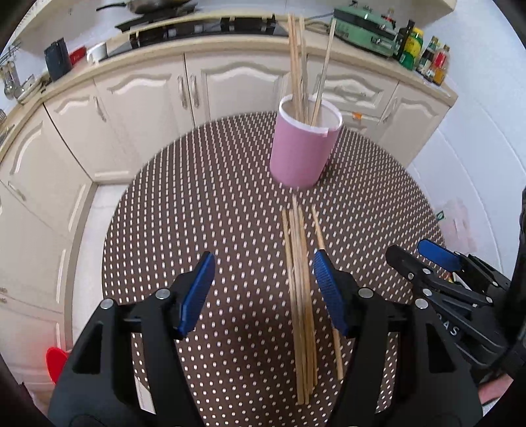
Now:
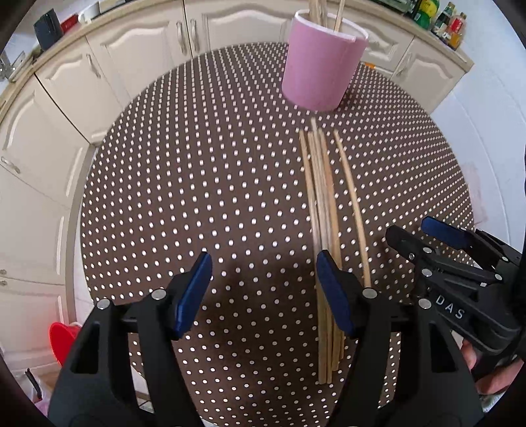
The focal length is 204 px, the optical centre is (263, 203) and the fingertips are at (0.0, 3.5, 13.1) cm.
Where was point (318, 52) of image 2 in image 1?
[297, 144]
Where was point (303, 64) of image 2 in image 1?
[285, 153]
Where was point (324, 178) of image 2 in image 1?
[300, 249]
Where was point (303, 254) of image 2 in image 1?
[283, 309]
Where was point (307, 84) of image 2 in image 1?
[289, 168]
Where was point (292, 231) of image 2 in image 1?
[274, 291]
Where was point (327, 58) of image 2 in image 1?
[305, 149]
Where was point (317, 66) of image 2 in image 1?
[296, 155]
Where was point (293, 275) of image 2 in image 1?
[275, 322]
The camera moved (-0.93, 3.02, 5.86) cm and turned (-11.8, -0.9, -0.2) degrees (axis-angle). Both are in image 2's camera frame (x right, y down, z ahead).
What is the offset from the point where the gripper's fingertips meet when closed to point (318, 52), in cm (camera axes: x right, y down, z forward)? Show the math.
In image 1: (297, 144)
Lens distortion: too large to triangulate
Estimated depth ~ 14.7 cm
Right of the camera ~ 5.2 cm
Down from the camera ~ -14.3 cm
From the fingertips = (right, down, depth) - fingertips = (5.2, -14.3, 14.7) - (0.0, 3.5, 13.1) = (5.2, -17.8, 1.6) cm
Between the fingers? no
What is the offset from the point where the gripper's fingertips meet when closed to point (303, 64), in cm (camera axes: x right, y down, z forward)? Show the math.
In image 1: (285, 153)
Lens distortion: too large to triangulate
Estimated depth ~ 17.0 cm
Right of the camera ~ 4.1 cm
Down from the camera ~ -14.3 cm
From the fingertips = (right, down, depth) - fingertips = (4.1, -14.3, 17.0) - (0.0, 3.5, 13.1) = (4.1, -17.8, 3.9) cm
Between the fingers? no
